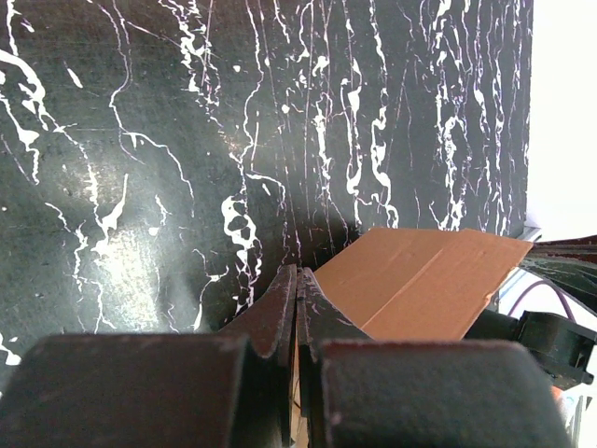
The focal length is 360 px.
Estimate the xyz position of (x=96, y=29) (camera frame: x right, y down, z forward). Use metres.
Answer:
(-0.112, -0.109, 0.197)

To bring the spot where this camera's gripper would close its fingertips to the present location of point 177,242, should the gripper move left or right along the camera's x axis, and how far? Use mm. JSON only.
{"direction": "left", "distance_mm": 80}

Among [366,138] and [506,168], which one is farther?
[506,168]

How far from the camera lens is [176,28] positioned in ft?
0.735

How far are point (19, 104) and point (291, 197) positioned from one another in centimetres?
18.4

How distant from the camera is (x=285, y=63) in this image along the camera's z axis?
0.279m

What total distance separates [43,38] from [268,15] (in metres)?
0.146

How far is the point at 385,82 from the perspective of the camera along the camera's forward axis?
355mm

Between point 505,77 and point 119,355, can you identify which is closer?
point 119,355

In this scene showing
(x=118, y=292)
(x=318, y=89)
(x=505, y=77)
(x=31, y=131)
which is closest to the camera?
(x=31, y=131)

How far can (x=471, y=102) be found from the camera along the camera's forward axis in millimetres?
467

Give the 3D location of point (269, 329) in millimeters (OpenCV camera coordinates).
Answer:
(-7, 23, 82)

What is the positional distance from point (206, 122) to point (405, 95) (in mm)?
228

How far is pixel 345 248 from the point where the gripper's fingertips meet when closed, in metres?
0.188

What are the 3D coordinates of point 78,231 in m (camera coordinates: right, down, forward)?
(-0.126, 0.003, 0.206)

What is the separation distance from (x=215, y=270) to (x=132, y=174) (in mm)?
88

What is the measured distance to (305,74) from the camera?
0.959 feet

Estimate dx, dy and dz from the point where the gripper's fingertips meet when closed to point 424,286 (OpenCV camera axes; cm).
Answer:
(8.6, 2.0, 9.5)

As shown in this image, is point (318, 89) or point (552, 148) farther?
point (552, 148)

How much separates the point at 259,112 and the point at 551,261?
0.752ft

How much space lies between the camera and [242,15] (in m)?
0.250

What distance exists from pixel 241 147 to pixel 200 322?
131 mm

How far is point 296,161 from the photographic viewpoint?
0.981ft

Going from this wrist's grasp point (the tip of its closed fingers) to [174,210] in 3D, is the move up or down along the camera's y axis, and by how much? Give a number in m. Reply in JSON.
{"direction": "up", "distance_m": 0.031}

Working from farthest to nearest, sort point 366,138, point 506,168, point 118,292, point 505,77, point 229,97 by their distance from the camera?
point 506,168, point 505,77, point 366,138, point 229,97, point 118,292

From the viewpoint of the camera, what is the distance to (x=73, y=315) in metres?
0.210

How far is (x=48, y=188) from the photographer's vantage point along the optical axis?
19.4 centimetres
